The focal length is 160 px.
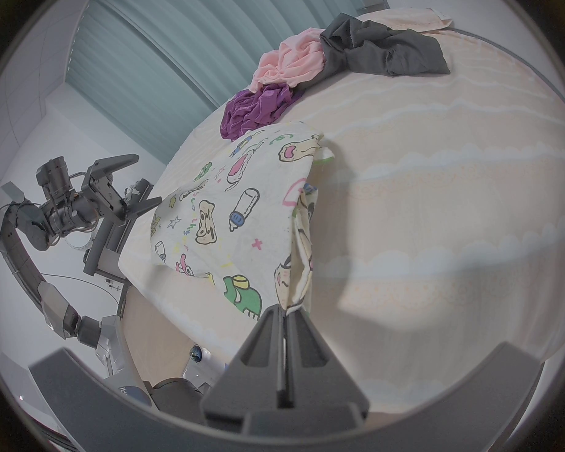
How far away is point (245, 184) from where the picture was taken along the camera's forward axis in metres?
0.127

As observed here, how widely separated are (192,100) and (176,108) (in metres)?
0.268

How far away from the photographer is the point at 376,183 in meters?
0.113

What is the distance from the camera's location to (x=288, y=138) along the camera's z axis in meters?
0.123

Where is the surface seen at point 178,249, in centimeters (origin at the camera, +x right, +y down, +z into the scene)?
(-12.9, 2.9, 17.4)

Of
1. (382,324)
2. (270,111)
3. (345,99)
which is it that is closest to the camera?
(382,324)

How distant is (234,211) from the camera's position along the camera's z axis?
0.402 feet

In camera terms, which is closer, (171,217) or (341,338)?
(341,338)

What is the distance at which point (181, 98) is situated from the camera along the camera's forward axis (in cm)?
125.3

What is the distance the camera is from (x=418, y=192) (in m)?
0.091

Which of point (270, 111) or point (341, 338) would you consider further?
point (270, 111)

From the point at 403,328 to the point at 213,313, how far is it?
0.161m

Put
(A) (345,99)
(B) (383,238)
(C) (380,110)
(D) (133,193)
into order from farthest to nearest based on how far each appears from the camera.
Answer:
(D) (133,193) > (A) (345,99) > (C) (380,110) > (B) (383,238)

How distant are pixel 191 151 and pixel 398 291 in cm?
85.8

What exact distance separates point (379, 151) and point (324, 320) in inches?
5.70

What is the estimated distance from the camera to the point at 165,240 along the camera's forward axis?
0.625 feet

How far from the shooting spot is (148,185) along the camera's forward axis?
2.022 metres

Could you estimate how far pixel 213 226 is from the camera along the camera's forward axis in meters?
0.139

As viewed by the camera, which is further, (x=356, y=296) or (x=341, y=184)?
(x=341, y=184)

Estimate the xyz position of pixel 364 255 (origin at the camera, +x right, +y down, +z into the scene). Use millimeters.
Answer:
(54, 19, 97)

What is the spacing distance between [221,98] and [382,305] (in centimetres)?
193.8

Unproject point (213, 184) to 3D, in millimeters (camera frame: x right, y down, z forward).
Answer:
(-79, -48, 171)

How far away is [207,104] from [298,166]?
1952mm
